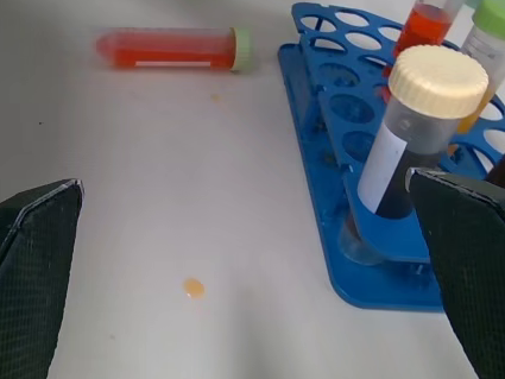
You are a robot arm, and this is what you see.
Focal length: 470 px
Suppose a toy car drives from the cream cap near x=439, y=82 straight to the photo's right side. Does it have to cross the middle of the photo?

no

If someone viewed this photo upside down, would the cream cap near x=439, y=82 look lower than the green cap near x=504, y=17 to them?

no

